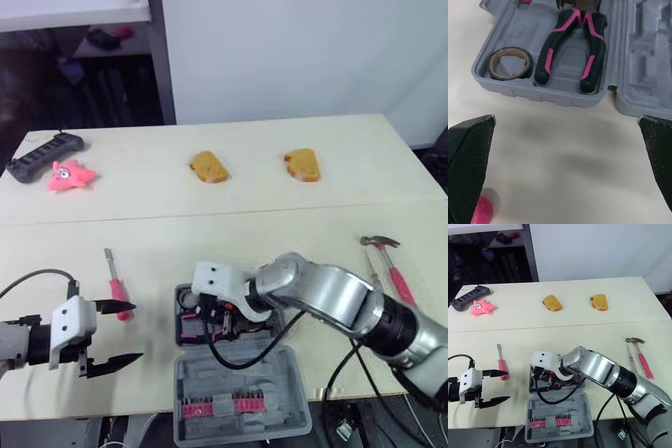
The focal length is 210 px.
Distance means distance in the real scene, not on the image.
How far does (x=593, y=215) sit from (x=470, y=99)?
0.14m

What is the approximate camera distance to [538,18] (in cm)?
23.7

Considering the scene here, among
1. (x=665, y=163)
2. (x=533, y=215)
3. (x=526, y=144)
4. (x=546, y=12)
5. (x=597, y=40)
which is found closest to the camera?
(x=665, y=163)

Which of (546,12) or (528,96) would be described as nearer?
(528,96)

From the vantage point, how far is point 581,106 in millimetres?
184

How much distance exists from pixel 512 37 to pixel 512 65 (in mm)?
41

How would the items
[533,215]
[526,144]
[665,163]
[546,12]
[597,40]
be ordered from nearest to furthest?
[665,163], [533,215], [526,144], [597,40], [546,12]

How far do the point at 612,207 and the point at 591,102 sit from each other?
0.262 ft

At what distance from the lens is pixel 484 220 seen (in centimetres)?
13.6

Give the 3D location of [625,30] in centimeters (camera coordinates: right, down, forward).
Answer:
(6.6, -8.2, 21.3)

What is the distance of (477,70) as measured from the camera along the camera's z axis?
0.615 ft

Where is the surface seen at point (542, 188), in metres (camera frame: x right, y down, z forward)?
(-0.013, 0.056, 0.155)

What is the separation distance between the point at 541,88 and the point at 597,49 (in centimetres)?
6.4

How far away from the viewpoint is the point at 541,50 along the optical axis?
200mm

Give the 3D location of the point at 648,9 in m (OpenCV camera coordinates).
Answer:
(0.097, -0.113, 0.232)

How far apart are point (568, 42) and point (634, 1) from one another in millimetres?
96

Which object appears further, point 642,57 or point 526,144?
point 642,57

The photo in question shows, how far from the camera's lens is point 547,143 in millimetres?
170

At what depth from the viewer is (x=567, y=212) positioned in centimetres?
14.8

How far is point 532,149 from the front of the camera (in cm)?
16.8

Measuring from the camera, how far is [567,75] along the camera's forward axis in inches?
7.83

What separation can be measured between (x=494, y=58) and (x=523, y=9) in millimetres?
84

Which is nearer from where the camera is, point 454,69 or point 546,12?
point 454,69
